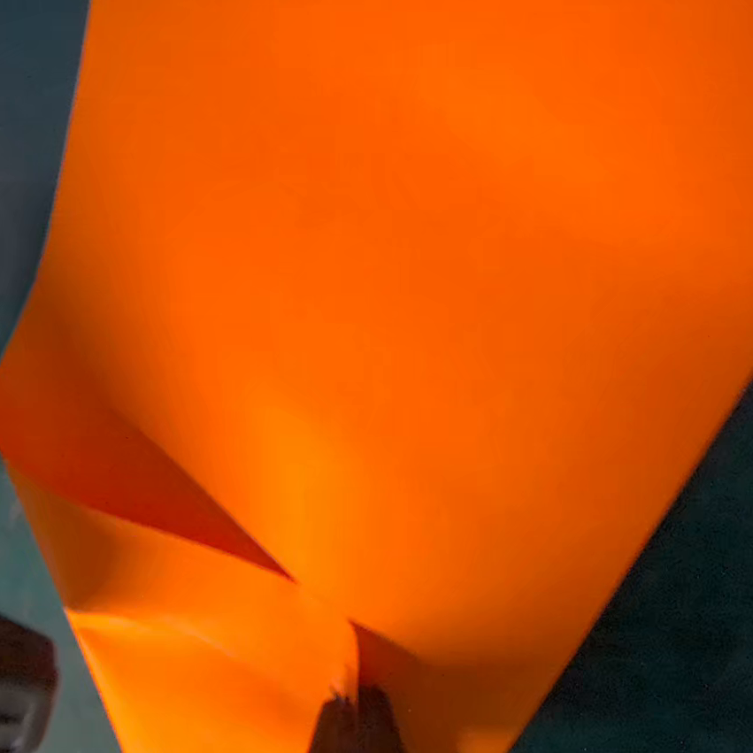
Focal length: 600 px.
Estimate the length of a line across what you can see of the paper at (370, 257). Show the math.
Physical size ≈ 9.8 cm
Edge pixels: (81, 67), (693, 469)
Size in the image = √((693 - 81)² + (469 - 67)²) = 732 px
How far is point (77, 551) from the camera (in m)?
0.111
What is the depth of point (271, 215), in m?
0.080
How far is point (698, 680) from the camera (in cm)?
7.6
